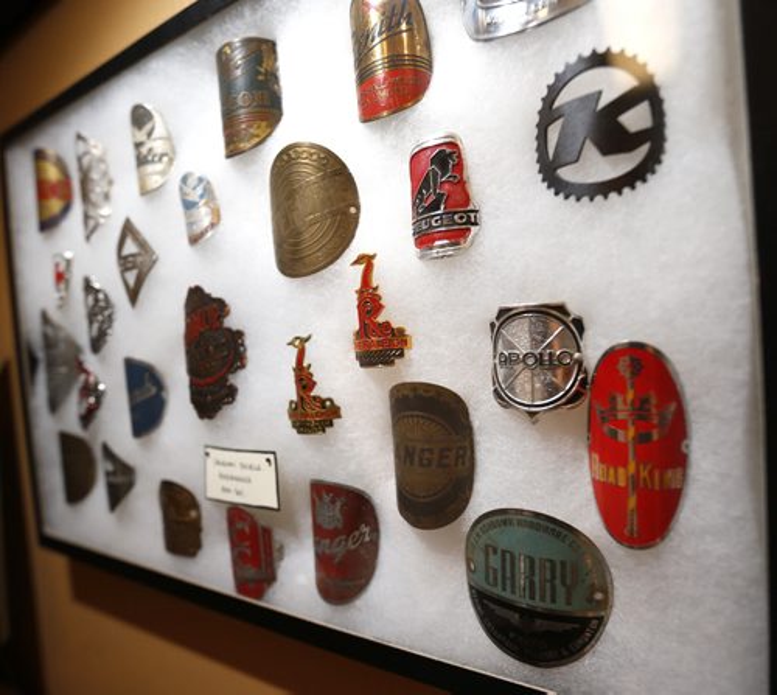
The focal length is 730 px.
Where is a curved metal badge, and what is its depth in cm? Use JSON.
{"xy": [637, 443], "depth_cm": 25.5}
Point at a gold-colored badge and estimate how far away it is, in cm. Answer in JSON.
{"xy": [311, 209], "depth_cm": 33.3}
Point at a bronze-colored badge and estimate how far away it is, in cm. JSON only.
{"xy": [431, 453], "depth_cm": 30.2}
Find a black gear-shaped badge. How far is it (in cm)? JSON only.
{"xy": [600, 126], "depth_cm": 25.7}
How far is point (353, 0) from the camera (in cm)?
30.9
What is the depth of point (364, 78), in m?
0.306
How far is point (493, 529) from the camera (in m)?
0.291
